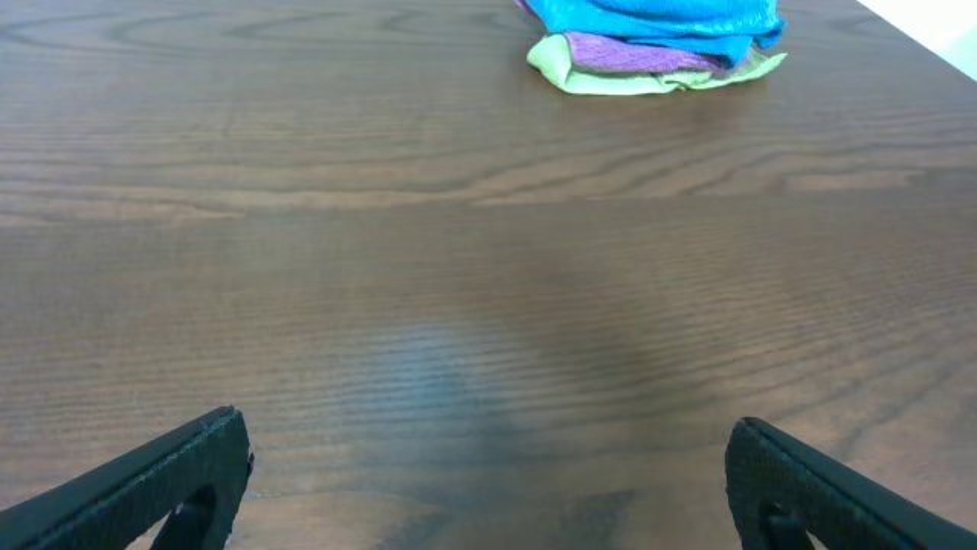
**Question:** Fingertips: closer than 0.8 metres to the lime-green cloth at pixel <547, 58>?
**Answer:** yes

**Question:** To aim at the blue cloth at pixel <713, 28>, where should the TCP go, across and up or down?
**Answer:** right 0.179 metres, up 0.086 metres

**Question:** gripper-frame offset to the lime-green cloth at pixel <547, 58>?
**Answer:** right 0.050 metres, up 0.063 metres, forward 0.377 metres

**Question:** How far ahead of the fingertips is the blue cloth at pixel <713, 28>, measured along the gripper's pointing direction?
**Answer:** 0.364 metres

